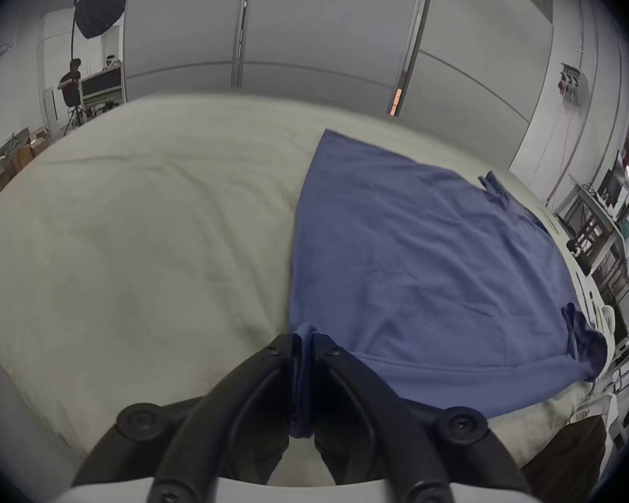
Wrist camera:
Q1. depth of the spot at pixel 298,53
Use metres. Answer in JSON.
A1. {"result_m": 0.896}

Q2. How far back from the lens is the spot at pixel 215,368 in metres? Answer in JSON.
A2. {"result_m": 0.114}

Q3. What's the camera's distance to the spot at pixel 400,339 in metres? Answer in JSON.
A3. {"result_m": 0.150}

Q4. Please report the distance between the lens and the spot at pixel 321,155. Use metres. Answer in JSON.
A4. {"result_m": 0.295}

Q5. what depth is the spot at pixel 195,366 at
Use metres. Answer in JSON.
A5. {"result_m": 0.111}

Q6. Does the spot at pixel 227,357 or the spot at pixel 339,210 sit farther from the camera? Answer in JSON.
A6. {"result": "spot at pixel 339,210"}

